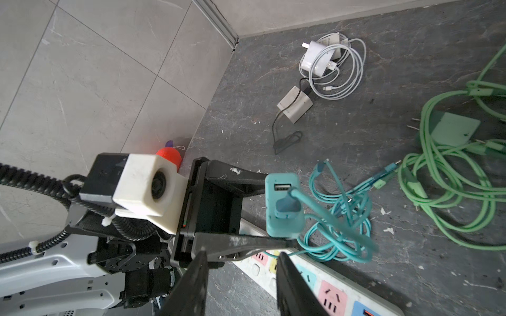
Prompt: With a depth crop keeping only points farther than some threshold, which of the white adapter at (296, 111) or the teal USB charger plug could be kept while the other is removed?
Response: The white adapter.

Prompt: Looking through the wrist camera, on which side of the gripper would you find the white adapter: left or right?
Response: Right.

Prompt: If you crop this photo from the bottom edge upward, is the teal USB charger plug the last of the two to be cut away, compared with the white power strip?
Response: Yes.

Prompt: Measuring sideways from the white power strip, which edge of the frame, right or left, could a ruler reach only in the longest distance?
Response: Left.

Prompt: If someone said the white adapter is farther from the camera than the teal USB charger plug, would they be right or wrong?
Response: Right.

